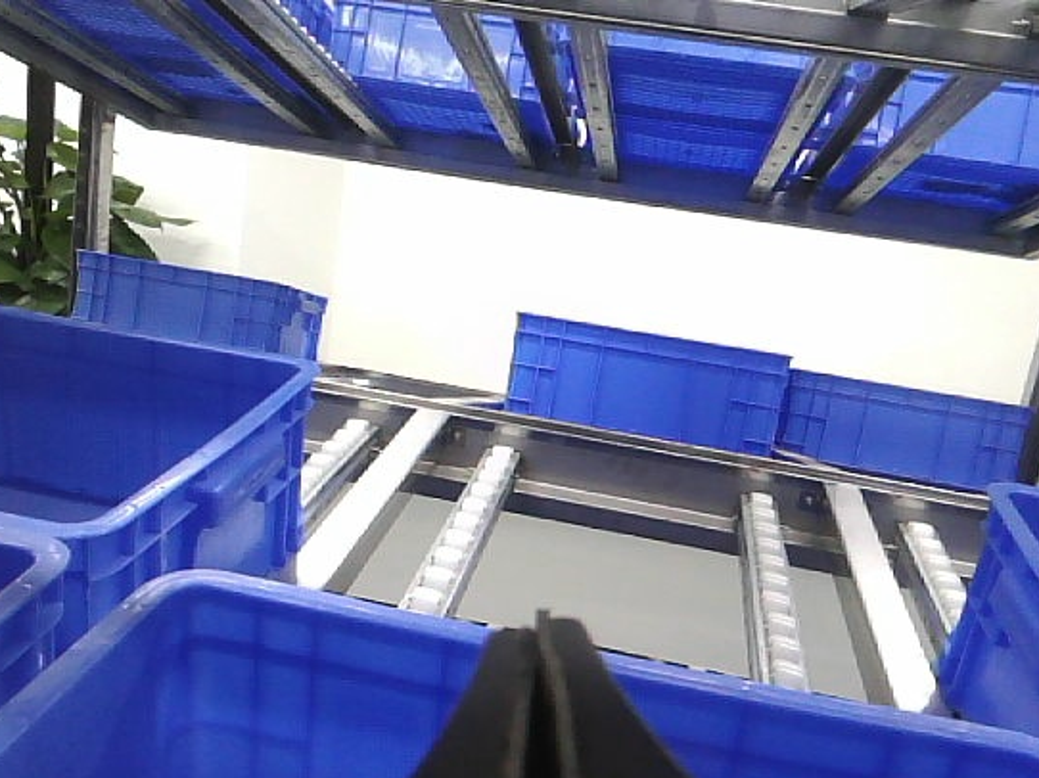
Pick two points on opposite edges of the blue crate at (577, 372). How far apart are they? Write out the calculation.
Real span ≈ 42.4 cm
Edge pixels: (512, 361), (780, 406)
Span in pixels = √((780 - 512)² + (406 - 361)²) = 272 px
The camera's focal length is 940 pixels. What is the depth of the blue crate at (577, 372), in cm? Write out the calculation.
Distance from the camera = focal length × real span / span in pixels = 940 × 42.4 / 272 = 146.5 cm
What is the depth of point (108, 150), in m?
2.09
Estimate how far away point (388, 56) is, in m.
1.68
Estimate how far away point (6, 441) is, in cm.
83.0
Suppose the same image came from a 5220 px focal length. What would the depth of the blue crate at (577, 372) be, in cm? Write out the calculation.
Distance from the camera = focal length × real span / span in pixels = 5220 × 42.4 / 272 = 813.7 cm
